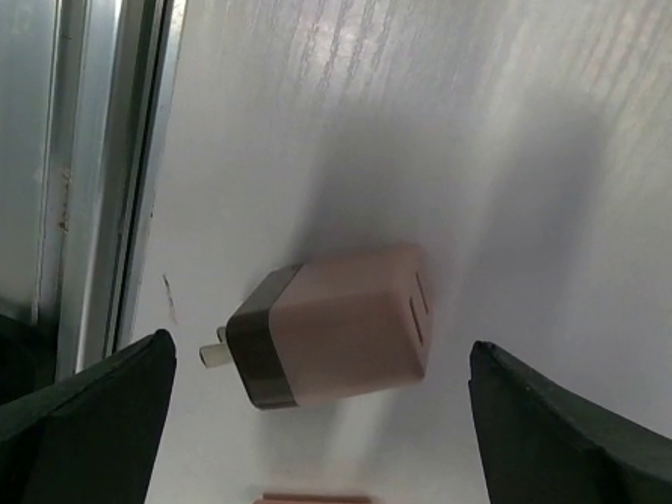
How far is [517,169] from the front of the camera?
0.505ft

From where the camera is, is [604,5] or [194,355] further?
[194,355]

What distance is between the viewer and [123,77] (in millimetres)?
167

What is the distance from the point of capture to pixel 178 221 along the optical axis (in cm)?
18.2

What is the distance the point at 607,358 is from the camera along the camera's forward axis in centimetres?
16.5

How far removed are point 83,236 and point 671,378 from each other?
0.588 ft

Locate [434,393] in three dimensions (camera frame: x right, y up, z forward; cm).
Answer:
(3.0, -4.4, 18.1)

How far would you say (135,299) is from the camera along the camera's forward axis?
0.195 meters

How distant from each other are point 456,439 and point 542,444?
0.098 metres

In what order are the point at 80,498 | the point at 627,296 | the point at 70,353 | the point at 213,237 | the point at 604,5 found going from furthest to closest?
the point at 70,353 > the point at 213,237 > the point at 627,296 > the point at 604,5 > the point at 80,498

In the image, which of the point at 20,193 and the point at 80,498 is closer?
the point at 80,498

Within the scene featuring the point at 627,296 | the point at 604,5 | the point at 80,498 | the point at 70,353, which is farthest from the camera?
the point at 70,353

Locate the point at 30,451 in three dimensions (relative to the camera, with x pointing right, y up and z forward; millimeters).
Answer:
(-43, -28, 82)

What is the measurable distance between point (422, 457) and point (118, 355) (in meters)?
0.108

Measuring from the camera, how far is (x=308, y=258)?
0.176 metres

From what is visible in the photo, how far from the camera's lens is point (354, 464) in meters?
0.197

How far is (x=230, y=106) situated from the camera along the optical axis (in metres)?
0.166

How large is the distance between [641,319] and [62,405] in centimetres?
14.3

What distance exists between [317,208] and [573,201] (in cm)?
6.9

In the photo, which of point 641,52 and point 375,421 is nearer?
point 641,52

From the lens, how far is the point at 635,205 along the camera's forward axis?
15.0 centimetres

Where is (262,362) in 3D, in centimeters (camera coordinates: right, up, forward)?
(-1.8, -2.7, 14.3)

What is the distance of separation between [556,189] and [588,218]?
11 millimetres
